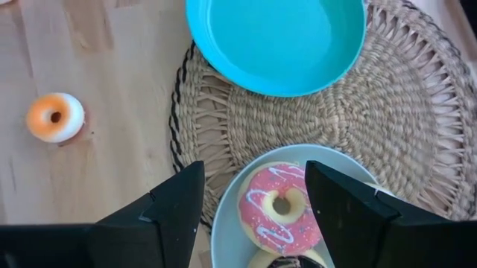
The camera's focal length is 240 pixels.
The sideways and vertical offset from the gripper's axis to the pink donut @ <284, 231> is 2.9 cm to the right and 9.2 cm down.
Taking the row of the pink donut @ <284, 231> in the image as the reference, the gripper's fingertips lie above it.
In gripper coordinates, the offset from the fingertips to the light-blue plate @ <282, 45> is 4.1 cm to the right, 5.2 cm up and 20.2 cm forward.
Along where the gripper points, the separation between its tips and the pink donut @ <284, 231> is 6.3 cm.
